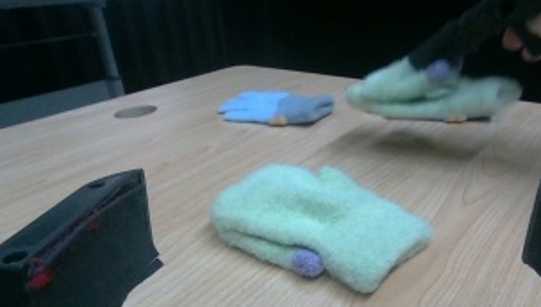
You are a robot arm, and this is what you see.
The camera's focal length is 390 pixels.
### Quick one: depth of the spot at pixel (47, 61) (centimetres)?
164.8 cm

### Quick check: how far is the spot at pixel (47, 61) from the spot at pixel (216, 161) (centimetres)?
161.7 cm

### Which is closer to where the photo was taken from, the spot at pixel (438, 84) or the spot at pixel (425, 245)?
the spot at pixel (425, 245)

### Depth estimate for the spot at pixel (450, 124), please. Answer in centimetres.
36.0 cm

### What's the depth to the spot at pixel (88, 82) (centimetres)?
176.2 cm

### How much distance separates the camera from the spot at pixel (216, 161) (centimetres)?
32.9 cm

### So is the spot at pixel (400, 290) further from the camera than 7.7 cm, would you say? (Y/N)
Y

